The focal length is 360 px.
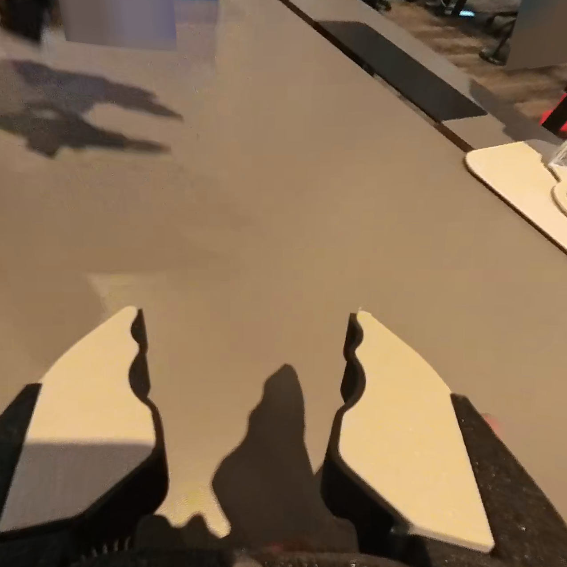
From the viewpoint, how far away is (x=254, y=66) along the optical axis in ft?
1.39

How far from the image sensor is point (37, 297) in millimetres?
178

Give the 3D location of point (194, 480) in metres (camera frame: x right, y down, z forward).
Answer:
(-0.039, 0.087, 0.143)

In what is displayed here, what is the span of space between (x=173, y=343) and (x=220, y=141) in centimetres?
19.9

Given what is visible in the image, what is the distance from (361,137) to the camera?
38.3 centimetres

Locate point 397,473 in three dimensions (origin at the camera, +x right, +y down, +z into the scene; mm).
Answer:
(21, 36, 66)

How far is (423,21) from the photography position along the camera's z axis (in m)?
3.95

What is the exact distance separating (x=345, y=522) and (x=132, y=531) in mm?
35

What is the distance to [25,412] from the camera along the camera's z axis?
6.9 centimetres

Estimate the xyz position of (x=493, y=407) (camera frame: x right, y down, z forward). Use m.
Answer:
(0.120, 0.074, 0.213)

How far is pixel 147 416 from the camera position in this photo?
0.07 m

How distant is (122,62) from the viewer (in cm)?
35.9

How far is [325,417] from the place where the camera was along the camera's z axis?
18.0cm

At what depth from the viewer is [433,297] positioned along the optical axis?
26.1cm
